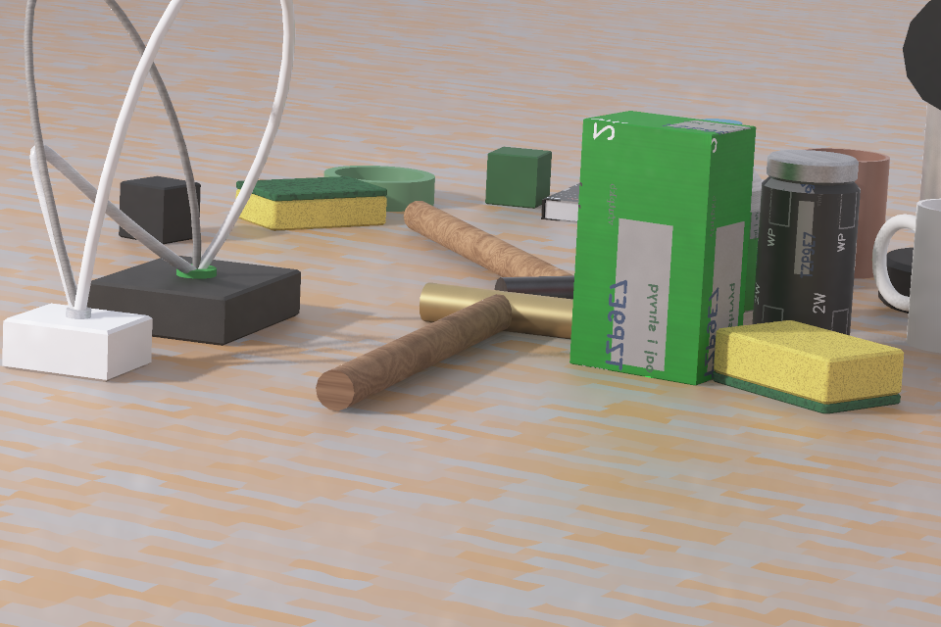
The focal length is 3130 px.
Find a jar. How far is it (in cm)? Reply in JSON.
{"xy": [808, 239], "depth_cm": 204.7}
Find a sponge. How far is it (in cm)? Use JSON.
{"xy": [808, 366], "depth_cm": 192.9}
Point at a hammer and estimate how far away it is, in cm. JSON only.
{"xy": [444, 337], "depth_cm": 199.8}
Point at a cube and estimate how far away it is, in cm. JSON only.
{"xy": [158, 208], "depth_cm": 238.5}
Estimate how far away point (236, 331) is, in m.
2.049
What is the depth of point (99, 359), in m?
1.910
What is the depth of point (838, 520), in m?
1.671
